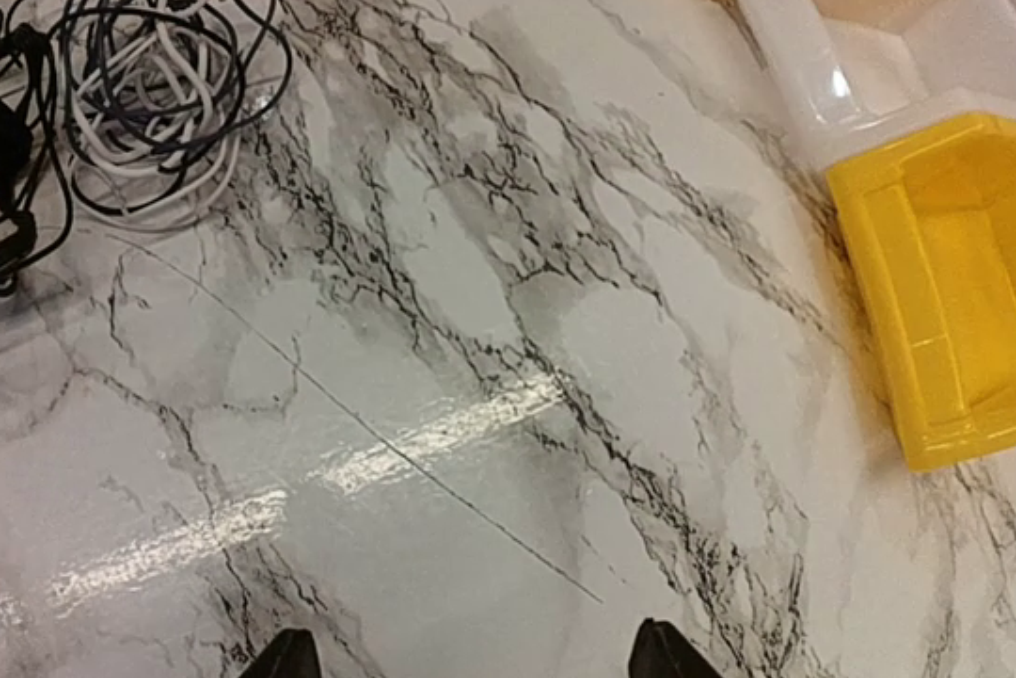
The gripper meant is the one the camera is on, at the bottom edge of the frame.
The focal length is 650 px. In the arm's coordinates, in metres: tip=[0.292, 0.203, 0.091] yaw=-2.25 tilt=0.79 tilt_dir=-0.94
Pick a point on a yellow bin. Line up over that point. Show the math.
Yellow bin: at (966, 215)
Where the gripper would land: (404, 604)
Offset right in the image ≈ 0.294 m
Offset up in the image ≈ 0.161 m
Image right, in the arm's axes = (cos(yaw), sin(yaw)) = (cos(-2.25), sin(-2.25)) = (-0.628, -0.778)
Image up, in the arm's axes = (-sin(yaw), cos(yaw)) = (0.778, -0.628)
Move = offset right · image right + offset up · image up = 0.294 · (-0.628, -0.778) + 0.161 · (0.778, -0.628) = (-0.059, -0.330) m
Target = tip + move = (0.292, 0.203) + (-0.059, -0.330) = (0.233, -0.127) m
Length of the move = √((-0.059)² + (-0.330)²) = 0.335 m
Lined up already (within 0.02 m)? 0.335 ≥ 0.02, so no
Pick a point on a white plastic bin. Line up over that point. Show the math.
White plastic bin: at (890, 34)
Where the gripper would land: (404, 604)
Offset right in the image ≈ 0.284 m
Offset up in the image ≈ 0.283 m
Image right, in the arm's axes = (cos(yaw), sin(yaw)) = (cos(-2.25), sin(-2.25)) = (-0.628, -0.778)
Image up, in the arm's axes = (-sin(yaw), cos(yaw)) = (0.778, -0.628)
Move = offset right · image right + offset up · image up = 0.284 · (-0.628, -0.778) + 0.283 · (0.778, -0.628) = (0.042, -0.399) m
Target = tip + move = (0.292, 0.203) + (0.042, -0.399) = (0.334, -0.196) m
Length of the move = √(0.042² + (-0.399)²) = 0.401 m
Lined up already (within 0.02 m)? 0.401 ≥ 0.02, so no
